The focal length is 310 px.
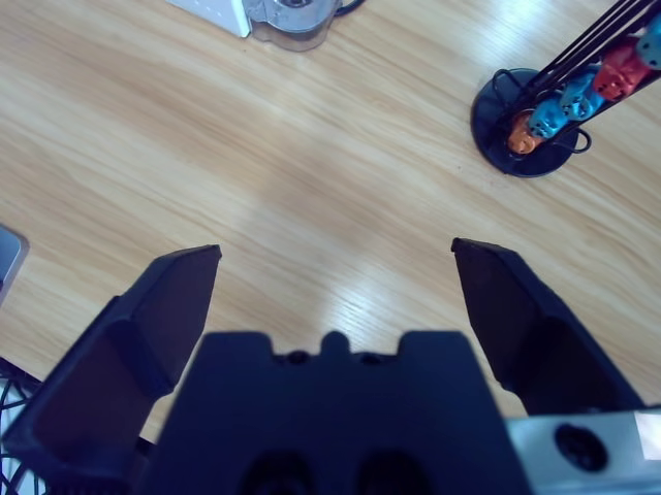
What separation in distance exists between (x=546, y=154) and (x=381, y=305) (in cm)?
22.4

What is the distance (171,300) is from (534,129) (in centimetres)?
29.4

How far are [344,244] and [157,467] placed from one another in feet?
0.86

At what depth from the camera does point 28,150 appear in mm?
282

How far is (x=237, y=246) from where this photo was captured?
29.1 centimetres

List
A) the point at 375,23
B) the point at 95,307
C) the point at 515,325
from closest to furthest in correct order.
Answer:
1. the point at 515,325
2. the point at 95,307
3. the point at 375,23

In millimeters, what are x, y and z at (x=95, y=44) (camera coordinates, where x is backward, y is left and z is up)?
(-289, 237, 212)

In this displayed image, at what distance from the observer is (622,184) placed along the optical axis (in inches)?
12.41

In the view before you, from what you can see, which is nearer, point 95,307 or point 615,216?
point 95,307

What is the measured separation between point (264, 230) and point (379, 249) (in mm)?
112

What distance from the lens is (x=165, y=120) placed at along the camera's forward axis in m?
0.29

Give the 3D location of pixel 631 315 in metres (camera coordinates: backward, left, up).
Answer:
(-0.312, -0.305, -0.056)

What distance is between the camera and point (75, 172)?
284 mm

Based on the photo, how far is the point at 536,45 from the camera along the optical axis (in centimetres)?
31.4

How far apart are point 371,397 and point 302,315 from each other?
9.83 inches

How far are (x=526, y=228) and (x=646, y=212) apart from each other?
13.8 cm

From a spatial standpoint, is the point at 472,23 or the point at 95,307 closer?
the point at 95,307

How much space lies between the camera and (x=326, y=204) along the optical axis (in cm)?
29.8

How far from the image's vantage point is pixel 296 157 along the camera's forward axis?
11.72 inches

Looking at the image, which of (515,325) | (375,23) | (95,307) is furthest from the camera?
(375,23)

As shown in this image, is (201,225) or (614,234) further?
(614,234)

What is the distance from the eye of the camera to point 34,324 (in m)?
0.28

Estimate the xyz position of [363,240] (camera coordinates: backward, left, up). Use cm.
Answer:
(-29.9, -2.4, 2.0)
